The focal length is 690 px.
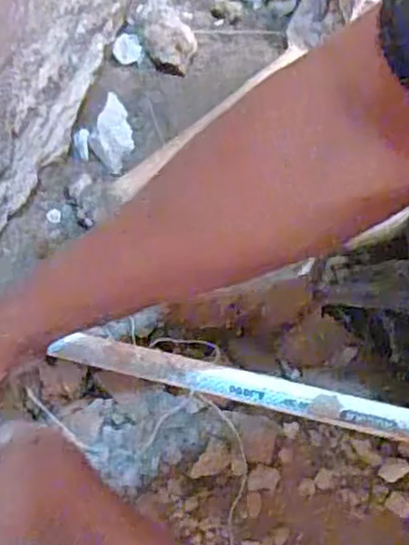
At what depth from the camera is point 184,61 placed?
822mm

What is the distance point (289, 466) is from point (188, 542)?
0.106 m

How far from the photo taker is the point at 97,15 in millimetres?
767

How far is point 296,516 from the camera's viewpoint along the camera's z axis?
552 mm

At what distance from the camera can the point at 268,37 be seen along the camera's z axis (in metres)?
0.875

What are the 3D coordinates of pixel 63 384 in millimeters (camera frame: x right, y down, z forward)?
(-128, 103, 613)

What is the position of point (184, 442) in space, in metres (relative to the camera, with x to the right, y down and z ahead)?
(-0.018, 0.149, 0.585)

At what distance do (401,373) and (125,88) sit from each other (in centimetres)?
43.4

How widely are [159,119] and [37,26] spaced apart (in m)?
0.176

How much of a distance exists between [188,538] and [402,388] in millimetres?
230

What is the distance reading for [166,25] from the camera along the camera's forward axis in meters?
0.831

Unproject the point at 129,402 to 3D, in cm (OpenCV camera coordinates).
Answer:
(-6.8, 11.8, 60.6)

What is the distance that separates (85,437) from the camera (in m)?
0.593

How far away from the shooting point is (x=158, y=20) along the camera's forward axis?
83.1cm

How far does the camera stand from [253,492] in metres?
0.562

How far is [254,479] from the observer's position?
56.7 centimetres
